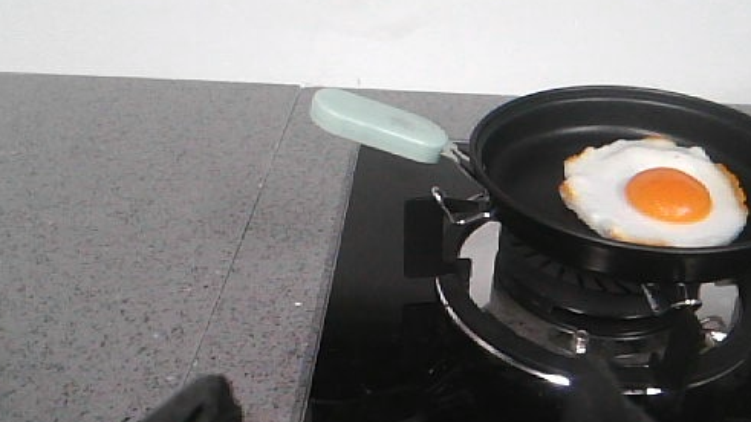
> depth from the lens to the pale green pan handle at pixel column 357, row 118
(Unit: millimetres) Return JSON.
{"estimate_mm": 347}
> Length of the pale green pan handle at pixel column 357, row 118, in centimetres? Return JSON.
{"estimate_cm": 6.4}
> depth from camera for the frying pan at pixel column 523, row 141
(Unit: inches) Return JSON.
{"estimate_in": 16.6}
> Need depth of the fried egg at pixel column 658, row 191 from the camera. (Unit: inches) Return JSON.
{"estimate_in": 14.1}
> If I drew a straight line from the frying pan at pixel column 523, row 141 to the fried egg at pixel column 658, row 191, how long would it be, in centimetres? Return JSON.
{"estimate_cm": 9.1}
